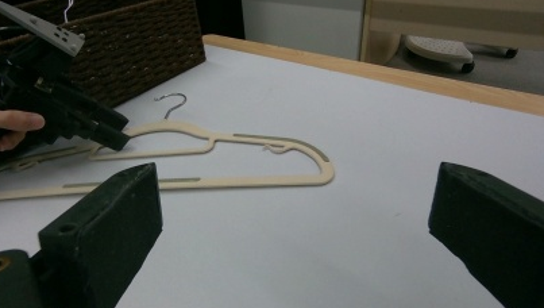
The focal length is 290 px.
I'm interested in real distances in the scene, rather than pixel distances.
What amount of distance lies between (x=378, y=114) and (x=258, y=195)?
19.0cm

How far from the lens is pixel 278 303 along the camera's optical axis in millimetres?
202

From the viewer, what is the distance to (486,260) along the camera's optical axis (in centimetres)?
7.5

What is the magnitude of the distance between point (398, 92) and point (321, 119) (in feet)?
0.404

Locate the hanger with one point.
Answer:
(253, 158)

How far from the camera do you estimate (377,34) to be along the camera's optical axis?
153.0 cm

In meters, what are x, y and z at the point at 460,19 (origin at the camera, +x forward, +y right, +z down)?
(1.196, 0.769, -0.547)

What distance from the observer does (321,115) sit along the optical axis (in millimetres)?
375

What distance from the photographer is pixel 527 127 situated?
1.051 ft

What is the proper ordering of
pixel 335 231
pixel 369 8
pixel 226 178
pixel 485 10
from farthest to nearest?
pixel 369 8 → pixel 485 10 → pixel 226 178 → pixel 335 231

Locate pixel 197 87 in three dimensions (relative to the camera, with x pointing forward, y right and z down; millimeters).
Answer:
(469, -119, -107)

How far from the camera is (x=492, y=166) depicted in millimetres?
282

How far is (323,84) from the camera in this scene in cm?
43.8

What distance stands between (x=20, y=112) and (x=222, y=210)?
215 mm

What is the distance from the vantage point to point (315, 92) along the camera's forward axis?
421mm

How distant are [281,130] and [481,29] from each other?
1.250 metres

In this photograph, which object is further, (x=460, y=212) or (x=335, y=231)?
(x=335, y=231)

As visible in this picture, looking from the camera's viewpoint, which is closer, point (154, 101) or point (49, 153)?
point (49, 153)
